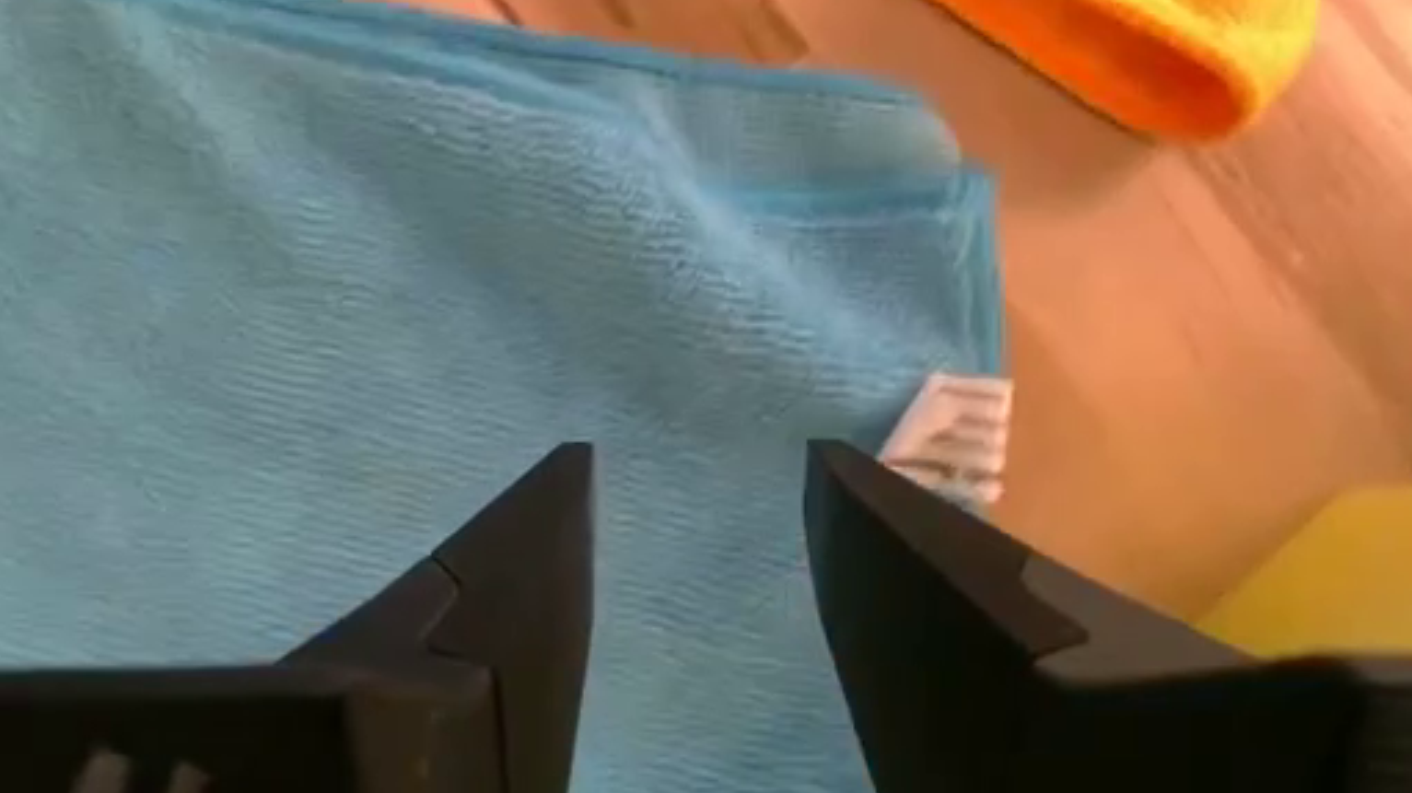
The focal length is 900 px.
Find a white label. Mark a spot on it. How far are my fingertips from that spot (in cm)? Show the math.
Where the fingertips would meet: at (711, 478), depth ≈ 10.9 cm
White label: at (951, 426), depth ≈ 16.1 cm
Ahead = object depth - fingertip depth = 16.1 - 10.9 = 5.2 cm
Right of the fingertips ≈ 4.8 cm
Down from the fingertips ≈ 0.0 cm
Straight-line distance = sqrt(ahead^2 + right^2 + down^2) = sqrt(5.2^2 + 4.8^2 + 0.0^2) = 7.1 cm
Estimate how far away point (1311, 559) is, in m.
0.16
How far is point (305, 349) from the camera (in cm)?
16.4
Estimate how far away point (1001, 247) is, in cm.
16.9
